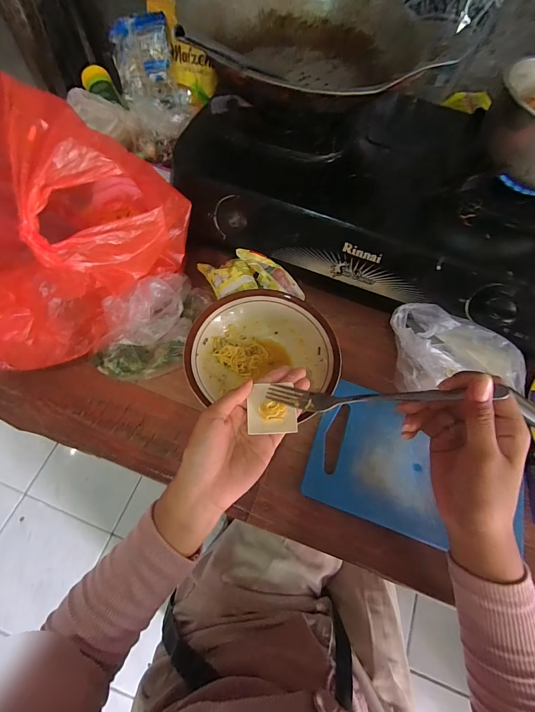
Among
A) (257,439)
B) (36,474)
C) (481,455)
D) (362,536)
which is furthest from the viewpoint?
(36,474)

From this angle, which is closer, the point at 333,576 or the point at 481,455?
the point at 481,455

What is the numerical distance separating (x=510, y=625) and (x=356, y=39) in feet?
2.313

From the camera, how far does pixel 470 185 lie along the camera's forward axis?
40.9 cm

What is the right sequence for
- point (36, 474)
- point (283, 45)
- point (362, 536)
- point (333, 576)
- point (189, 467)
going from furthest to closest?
point (36, 474)
point (283, 45)
point (333, 576)
point (362, 536)
point (189, 467)

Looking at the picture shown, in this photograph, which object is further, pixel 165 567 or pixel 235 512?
pixel 235 512

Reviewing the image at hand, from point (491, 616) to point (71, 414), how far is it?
0.441m

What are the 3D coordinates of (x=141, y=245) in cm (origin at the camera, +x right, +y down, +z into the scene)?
(-11.7, -10.3, 30.4)

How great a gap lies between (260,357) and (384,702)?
0.413 metres

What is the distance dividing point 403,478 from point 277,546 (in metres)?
0.185

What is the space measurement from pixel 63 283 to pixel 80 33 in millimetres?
805

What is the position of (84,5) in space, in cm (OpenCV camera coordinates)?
(-39.1, -75.1, 69.9)

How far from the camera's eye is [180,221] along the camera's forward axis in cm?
37.9

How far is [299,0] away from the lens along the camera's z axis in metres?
0.469

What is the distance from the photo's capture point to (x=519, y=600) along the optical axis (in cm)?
23.6

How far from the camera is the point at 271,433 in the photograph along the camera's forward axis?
30.4cm

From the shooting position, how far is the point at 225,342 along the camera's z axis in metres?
0.416

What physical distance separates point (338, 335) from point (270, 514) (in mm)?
244

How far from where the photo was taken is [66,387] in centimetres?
39.0

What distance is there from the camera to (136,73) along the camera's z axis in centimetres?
51.1

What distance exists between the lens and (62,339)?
0.373m

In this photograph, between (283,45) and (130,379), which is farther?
(283,45)

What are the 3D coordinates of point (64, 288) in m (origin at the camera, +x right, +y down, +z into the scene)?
(-0.189, -0.063, 0.304)
